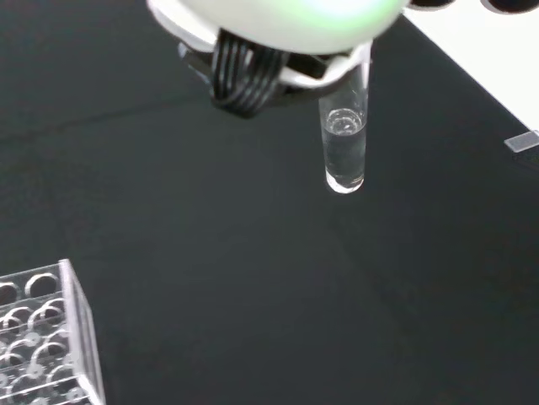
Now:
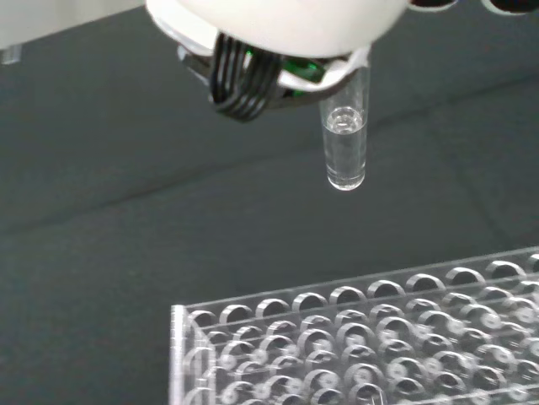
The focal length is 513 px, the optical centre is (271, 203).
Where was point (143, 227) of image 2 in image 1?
out of view
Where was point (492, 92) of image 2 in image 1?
[100, 115]
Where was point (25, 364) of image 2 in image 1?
out of view
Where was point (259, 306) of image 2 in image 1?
out of view
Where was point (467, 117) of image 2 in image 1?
[71, 138]
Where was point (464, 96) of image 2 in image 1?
[74, 117]
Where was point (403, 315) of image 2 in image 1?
out of view
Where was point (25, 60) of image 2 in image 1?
out of view
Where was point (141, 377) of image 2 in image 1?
out of view
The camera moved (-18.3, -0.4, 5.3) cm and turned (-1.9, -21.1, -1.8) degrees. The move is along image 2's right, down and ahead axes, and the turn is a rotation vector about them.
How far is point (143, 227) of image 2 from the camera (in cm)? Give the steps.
Same point in image 1: out of view, so can't triangulate
Estimated depth ≈ 47.7 cm
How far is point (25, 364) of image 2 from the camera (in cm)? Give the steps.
Same point in image 1: out of view, so can't triangulate
Estimated depth ≈ 41.4 cm
